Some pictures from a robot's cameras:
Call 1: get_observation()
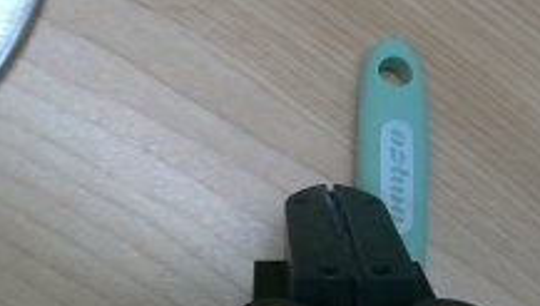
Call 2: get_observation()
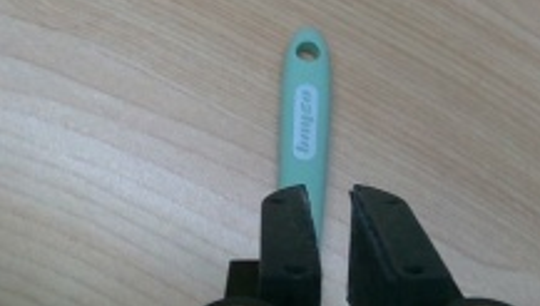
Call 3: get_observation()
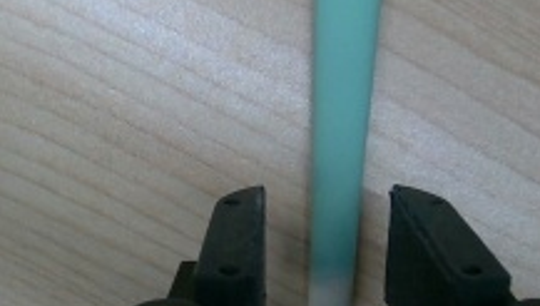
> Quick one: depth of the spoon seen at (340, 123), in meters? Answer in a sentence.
The camera depth at the spoon seen at (340, 123) is 0.116 m.
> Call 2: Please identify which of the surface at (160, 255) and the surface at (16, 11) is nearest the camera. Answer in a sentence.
Measured from the camera, the closer of the surface at (160, 255) and the surface at (16, 11) is the surface at (160, 255).
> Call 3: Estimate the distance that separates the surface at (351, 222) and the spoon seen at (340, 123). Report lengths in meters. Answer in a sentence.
A string stretched from the surface at (351, 222) to the spoon seen at (340, 123) would measure 0.022 m.
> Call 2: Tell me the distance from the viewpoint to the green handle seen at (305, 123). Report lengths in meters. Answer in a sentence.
The green handle seen at (305, 123) sits 0.165 m from the camera.
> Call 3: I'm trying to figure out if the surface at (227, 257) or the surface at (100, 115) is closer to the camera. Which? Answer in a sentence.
Measured from the camera, the closer of the surface at (227, 257) and the surface at (100, 115) is the surface at (227, 257).
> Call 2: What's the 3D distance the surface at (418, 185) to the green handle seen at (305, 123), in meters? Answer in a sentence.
The real-world distance between the surface at (418, 185) and the green handle seen at (305, 123) is approximately 0.040 m.
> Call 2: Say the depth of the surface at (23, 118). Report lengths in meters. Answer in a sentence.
Judging by eye, the surface at (23, 118) is 0.170 m from the camera.
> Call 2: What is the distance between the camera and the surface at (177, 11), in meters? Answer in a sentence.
The camera is separated from the surface at (177, 11) by 0.184 m.
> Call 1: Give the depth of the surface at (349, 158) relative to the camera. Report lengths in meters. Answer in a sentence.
The surface at (349, 158) sits 0.120 m from the camera.
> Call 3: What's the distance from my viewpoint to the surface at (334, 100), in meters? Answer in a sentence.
Measured from the camera, the surface at (334, 100) is 0.116 m away.
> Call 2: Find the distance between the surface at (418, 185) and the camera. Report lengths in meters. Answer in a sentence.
The surface at (418, 185) has a depth from the camera of 0.166 m.
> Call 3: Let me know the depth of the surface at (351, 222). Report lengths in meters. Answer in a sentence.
The camera's distance to the surface at (351, 222) comes out to 0.117 m.
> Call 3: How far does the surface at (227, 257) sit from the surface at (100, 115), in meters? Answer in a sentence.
The 3D distance between the surface at (100, 115) and the surface at (227, 257) comes to 0.059 m.
